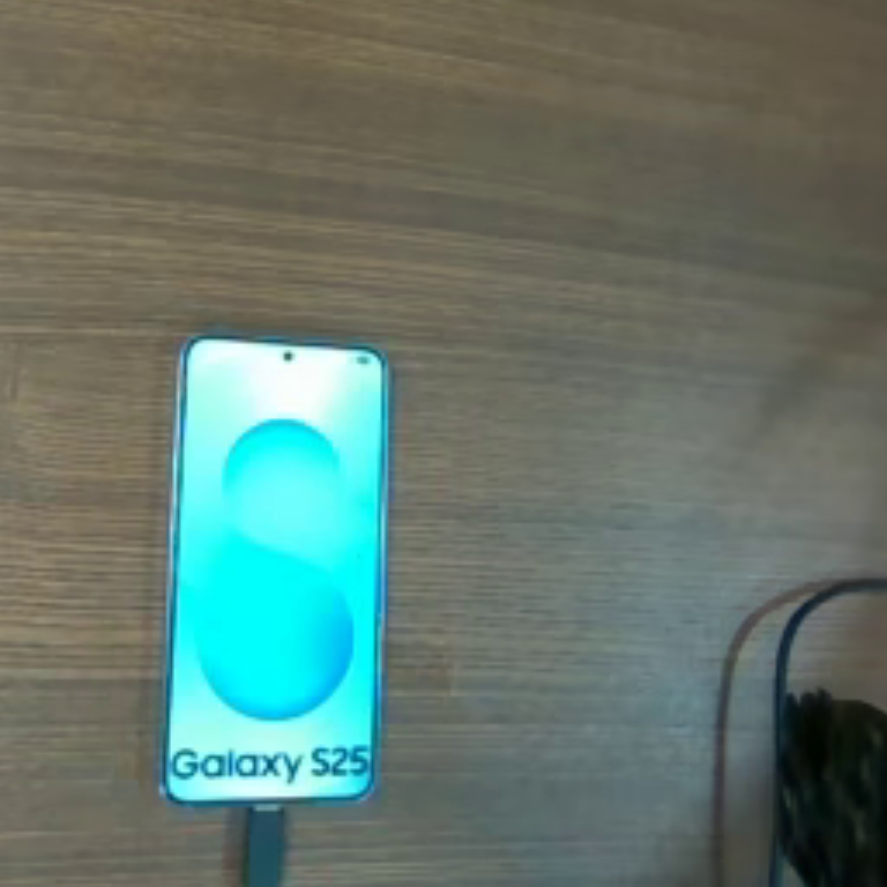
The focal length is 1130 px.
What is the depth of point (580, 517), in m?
0.40
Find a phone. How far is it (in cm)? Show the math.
Pixel: (271, 698)
Edge pixels: (267, 802), (287, 345)
Size in the image = √((287 − 267)² + (802 − 345)²) = 457 px
Physical size ≈ 14.4 cm
Distance = focal length × physical size ÷ size in the image = 1130 × 14.4 ÷ 457 = 35.6 cm
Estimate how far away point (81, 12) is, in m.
0.37
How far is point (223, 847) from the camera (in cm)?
35.2
